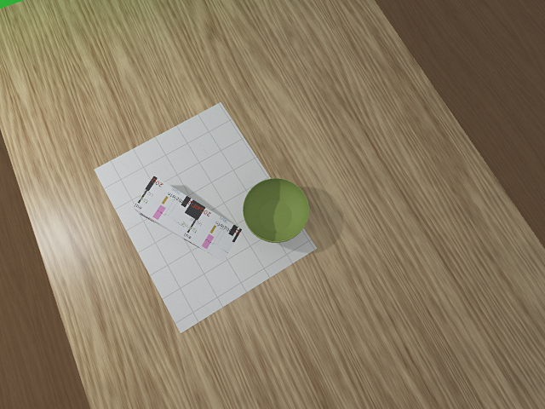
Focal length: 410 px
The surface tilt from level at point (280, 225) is 1 deg.
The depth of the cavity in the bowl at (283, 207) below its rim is 4.6 cm.
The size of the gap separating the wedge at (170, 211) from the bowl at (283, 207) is 2.6 cm.
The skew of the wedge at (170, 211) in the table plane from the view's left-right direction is 29 deg.
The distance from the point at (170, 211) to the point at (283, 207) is 22.3 cm.
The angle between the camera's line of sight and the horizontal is 73 deg.
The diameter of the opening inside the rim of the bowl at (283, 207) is 12.5 cm.
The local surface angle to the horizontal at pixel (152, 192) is 15 deg.
